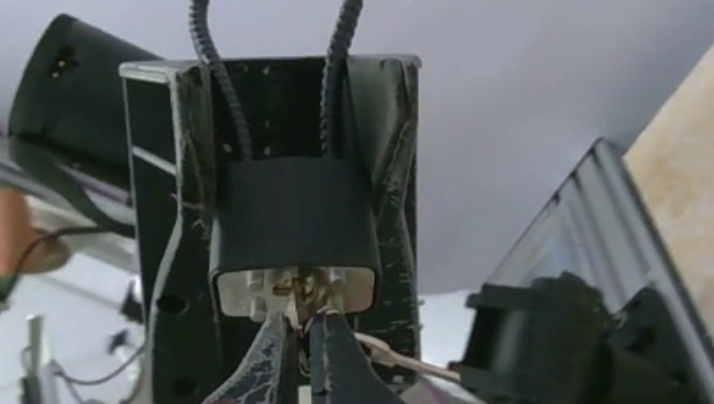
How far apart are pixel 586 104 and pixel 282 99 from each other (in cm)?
56.9

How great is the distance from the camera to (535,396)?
43.0 centimetres

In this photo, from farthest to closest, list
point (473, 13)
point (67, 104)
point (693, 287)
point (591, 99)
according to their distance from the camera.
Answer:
point (591, 99), point (473, 13), point (693, 287), point (67, 104)

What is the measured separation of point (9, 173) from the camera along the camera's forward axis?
2.472 ft

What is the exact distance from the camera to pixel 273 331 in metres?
0.127

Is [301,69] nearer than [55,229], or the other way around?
[301,69]

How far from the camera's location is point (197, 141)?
14.7 centimetres

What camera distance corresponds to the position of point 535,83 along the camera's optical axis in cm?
71.4

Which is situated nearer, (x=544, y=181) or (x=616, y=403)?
(x=616, y=403)

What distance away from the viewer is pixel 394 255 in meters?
0.194

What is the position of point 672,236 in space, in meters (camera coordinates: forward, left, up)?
(0.585, -0.240, -0.026)

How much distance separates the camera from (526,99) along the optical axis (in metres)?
0.723

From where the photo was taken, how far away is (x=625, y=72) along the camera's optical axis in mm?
706

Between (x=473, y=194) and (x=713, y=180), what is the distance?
26.1cm

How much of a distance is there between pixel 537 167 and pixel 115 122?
55.5 cm

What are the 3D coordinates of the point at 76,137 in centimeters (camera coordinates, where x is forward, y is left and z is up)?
(28.1, 10.5, 2.4)

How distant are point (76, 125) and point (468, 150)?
1.716ft

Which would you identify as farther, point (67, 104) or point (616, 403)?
point (616, 403)

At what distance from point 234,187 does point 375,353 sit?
0.084m

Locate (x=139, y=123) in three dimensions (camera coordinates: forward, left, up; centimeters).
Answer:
(20.6, 5.9, 2.1)

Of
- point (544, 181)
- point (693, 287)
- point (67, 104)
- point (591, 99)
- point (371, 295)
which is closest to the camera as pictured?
point (371, 295)

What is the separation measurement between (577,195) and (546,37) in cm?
15.7

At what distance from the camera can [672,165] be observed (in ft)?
2.046
